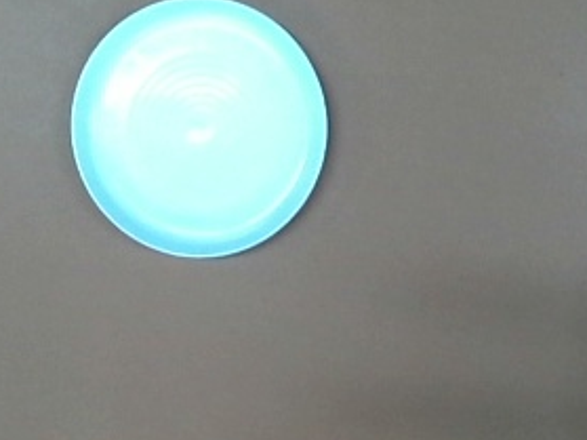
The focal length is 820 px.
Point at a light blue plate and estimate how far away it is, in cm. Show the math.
Location: (200, 131)
Edges: (72, 126), (327, 126)
Size in pixels = 327 - 72 = 255 px
Physical size ≈ 18.5 cm
Distance = focal length * physical size / size in pixels = 820 * 18.5 / 255 = 59.5 cm
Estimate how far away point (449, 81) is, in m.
0.594
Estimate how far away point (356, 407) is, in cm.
63.7
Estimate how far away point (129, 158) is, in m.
0.602
